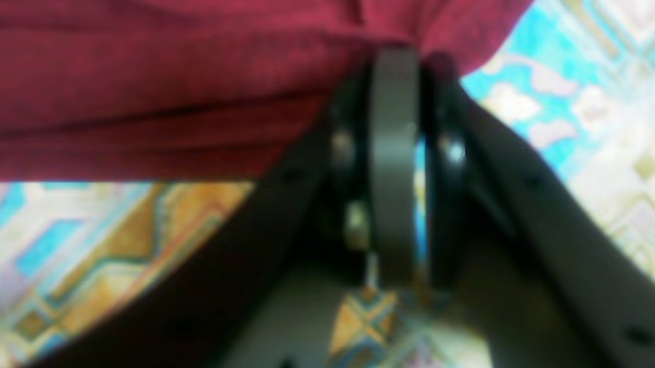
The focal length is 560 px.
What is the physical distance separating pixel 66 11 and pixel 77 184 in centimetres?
4.6

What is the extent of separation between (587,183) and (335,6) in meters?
0.09

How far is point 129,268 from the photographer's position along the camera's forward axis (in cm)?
16.7

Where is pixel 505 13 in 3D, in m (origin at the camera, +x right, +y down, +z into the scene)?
(0.044, -0.042, 0.132)

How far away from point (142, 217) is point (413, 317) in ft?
0.26

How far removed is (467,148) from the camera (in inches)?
3.52

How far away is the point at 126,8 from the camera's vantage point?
148 mm

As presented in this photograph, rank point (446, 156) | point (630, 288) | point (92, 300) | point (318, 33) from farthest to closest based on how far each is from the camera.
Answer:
1. point (92, 300)
2. point (318, 33)
3. point (446, 156)
4. point (630, 288)

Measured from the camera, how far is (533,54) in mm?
151

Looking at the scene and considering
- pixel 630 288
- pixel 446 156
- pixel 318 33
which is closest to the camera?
pixel 630 288

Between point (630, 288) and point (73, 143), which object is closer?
point (630, 288)

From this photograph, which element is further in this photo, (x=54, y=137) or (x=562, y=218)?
(x=54, y=137)

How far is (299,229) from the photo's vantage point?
0.254 feet

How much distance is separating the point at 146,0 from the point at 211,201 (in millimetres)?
54

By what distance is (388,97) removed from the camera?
3.85 inches

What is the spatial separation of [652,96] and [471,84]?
0.05 m

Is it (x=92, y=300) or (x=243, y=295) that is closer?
(x=243, y=295)

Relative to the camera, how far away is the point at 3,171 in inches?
6.08

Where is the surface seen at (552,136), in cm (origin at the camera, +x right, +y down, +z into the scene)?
(6.5, -1.4, 15.3)

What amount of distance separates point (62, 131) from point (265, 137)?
0.163ft

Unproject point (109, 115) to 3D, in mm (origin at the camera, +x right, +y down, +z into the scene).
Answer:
(-53, -18, 146)

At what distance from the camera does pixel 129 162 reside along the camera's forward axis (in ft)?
0.49

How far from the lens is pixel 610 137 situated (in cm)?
15.2
